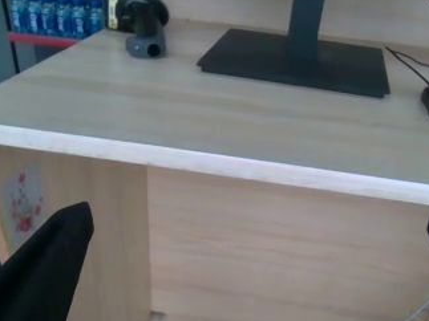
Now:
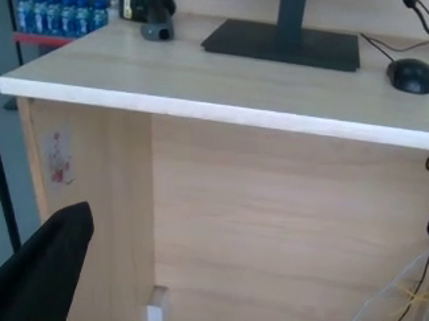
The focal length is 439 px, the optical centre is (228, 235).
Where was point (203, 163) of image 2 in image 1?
[204, 185]
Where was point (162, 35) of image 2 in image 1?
[151, 51]
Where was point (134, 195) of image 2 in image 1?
[126, 223]
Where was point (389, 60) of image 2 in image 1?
[425, 83]
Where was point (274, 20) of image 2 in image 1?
[285, 30]
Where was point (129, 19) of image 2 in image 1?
[115, 29]
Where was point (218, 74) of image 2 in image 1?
[217, 106]
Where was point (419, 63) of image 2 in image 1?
out of view
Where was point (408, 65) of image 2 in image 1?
out of view
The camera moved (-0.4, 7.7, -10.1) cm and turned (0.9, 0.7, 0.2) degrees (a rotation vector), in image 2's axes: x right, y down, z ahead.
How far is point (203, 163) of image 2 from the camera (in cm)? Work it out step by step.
Same point in image 1: (204, 185)
Lens distortion: small
Corrected for the turn = (204, 185) rotated by (-0.9, -0.7, -0.2) degrees = (198, 192)
Disparity in y = 192 - 163 = 29 px
Pixels from centre = 192 - 235 = -43 px
Depth = (focal length · move down - pixels from centre · move ahead) / disparity = (439 · 7.7 - (-43) · (-10.1)) / 29 = (3380.3 - 434.3) / 29 = 2946 / 29 = 101.6 cm
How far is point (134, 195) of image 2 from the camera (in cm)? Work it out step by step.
Same point in image 1: (126, 223)
Lens distortion: small
Corrected for the turn = (126, 223) rotated by (-0.9, -0.7, -0.2) degrees = (120, 230)
Disparity in y = 230 - 195 = 35 px
Pixels from centre = 230 - 235 = -5 px
Depth = (focal length · move down - pixels from centre · move ahead) / disparity = (439 · 7.7 - (-5) · (-10.1)) / 35 = (3380.3 - 50.5) / 35 = 3329.8 / 35 = 95.1 cm
